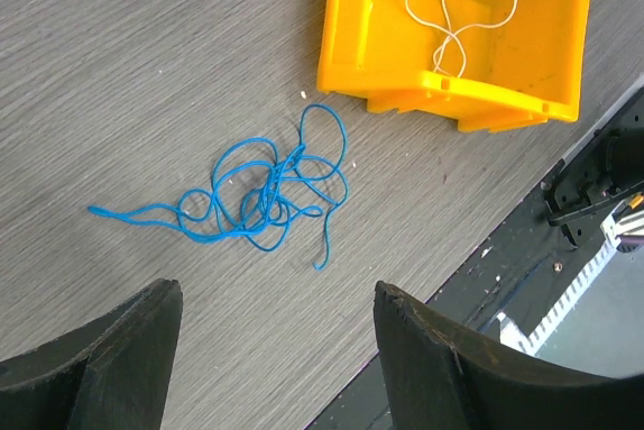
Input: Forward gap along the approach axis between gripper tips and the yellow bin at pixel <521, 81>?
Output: approx. 22.2 cm
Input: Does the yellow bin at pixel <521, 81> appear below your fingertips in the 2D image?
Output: no
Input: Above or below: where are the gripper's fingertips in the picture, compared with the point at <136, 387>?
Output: above
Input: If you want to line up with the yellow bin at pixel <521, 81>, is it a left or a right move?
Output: right
